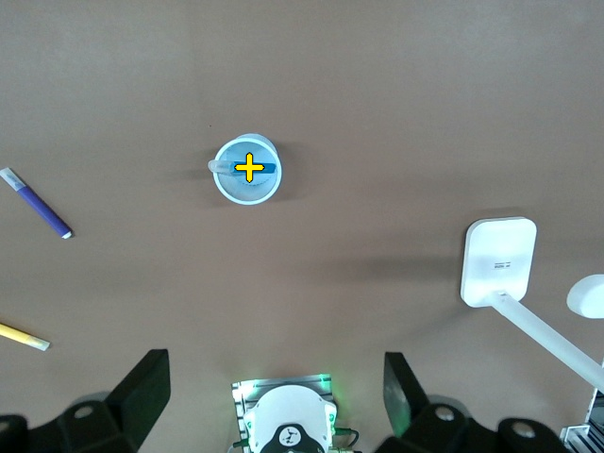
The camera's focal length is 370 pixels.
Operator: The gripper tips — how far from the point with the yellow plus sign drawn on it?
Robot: 0.395 meters
